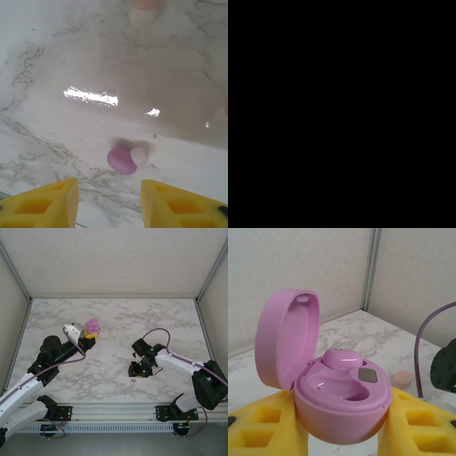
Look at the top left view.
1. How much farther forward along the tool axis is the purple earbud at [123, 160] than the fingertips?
About 3.1 centimeters
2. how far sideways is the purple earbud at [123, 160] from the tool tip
0.9 centimeters to the right
